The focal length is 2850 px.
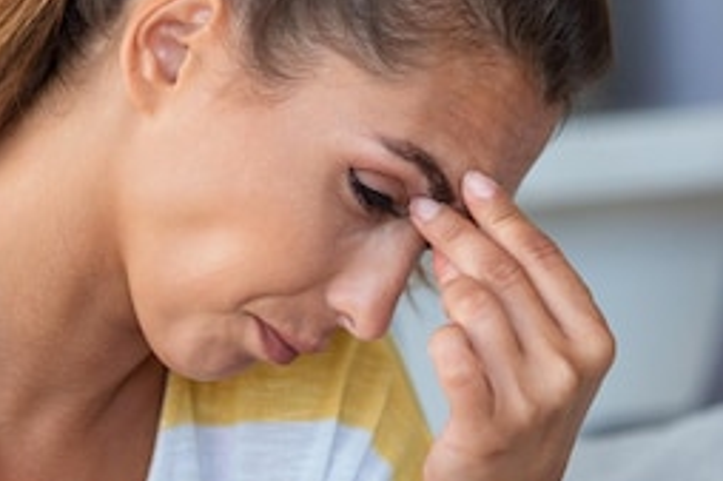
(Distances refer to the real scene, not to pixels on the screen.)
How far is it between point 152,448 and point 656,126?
1648 mm

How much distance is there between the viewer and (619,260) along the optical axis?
3.05 meters

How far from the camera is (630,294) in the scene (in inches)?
121

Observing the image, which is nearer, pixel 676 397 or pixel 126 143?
pixel 126 143

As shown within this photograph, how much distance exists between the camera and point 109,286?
124cm

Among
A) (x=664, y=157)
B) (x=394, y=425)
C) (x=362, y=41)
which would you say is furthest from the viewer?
(x=664, y=157)

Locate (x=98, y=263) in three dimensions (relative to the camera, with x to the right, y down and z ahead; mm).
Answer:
(-113, 10, 1225)

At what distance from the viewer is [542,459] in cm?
120

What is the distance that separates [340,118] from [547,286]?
118 millimetres

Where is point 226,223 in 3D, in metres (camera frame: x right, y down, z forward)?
(-0.05, -0.01, 1.16)

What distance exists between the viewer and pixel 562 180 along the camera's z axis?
9.38 feet

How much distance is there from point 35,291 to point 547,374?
0.74 feet

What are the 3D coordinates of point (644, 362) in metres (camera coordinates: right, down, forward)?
(0.30, 0.13, 3.06)

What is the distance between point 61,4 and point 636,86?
7.21 ft

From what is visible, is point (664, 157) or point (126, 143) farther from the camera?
point (664, 157)

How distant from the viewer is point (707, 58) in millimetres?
3347

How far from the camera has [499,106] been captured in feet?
3.83

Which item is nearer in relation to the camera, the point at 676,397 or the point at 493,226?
the point at 493,226

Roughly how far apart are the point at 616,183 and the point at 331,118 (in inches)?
69.3

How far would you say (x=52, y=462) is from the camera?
1267 mm

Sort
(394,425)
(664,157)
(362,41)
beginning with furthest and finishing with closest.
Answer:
(664,157) > (394,425) > (362,41)

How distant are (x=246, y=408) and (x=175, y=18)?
25cm

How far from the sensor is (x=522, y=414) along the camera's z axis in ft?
3.85
